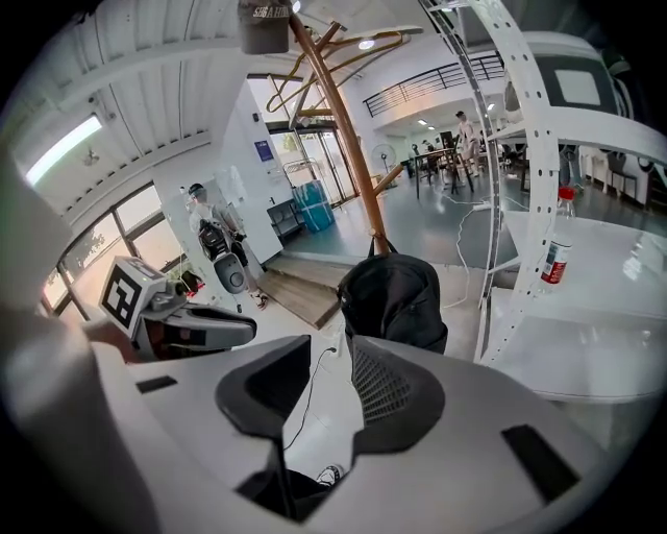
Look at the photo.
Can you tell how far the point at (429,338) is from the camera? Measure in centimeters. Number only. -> 37.0
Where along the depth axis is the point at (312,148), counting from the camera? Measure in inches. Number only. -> 142.2
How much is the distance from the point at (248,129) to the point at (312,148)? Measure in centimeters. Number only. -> 171.4
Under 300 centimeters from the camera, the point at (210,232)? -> yep
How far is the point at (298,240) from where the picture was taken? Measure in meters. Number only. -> 2.880
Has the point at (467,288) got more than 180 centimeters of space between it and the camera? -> nope
